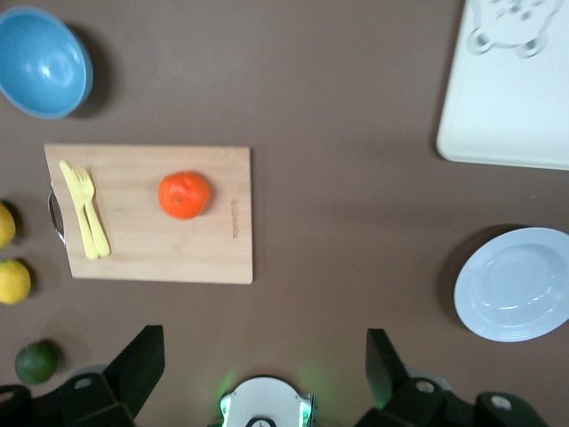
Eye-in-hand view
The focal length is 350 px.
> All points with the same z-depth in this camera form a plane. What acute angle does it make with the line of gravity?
~71°
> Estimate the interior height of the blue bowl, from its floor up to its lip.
~3.5 centimetres
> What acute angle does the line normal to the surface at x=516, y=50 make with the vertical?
~0°
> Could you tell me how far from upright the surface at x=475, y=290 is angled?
~71°
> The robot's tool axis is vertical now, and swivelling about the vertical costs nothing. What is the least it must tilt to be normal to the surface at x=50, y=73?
~8°
